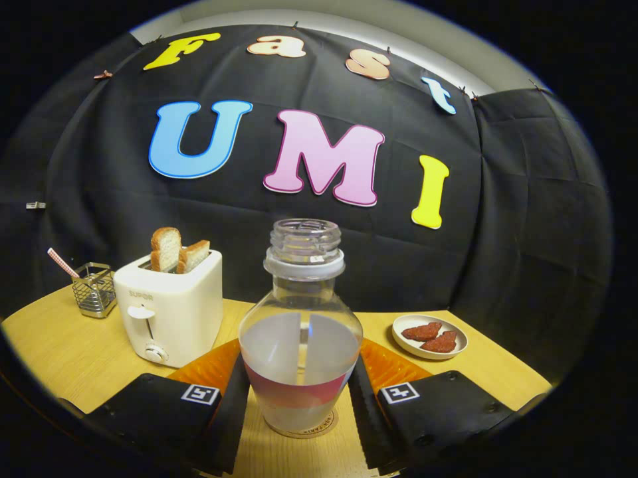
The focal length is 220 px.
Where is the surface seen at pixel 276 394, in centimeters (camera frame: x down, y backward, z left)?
(9.3, -8.4, 2.0)

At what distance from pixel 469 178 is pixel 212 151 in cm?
104.6

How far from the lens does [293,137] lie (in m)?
0.572

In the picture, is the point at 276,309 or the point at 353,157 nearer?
the point at 276,309

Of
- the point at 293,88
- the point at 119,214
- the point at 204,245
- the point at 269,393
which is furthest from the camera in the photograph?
the point at 293,88

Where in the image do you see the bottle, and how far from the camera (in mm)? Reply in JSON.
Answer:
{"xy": [300, 332], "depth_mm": 83}

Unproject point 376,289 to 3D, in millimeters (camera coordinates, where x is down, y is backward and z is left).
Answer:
(196, -717, -201)

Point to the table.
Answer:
[72,352]

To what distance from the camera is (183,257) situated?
268 mm

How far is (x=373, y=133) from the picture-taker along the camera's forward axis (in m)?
0.642

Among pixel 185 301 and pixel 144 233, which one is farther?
pixel 144 233

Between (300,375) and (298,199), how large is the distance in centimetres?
56.1

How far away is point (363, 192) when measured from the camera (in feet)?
2.150

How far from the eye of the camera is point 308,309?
0.289 feet

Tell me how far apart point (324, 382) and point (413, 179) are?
78.2 cm

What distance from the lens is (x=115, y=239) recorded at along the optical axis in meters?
0.440

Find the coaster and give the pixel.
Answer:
(310, 432)

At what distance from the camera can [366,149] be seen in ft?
2.104

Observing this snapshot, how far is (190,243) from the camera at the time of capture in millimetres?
526

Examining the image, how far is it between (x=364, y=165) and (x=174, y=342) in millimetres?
694
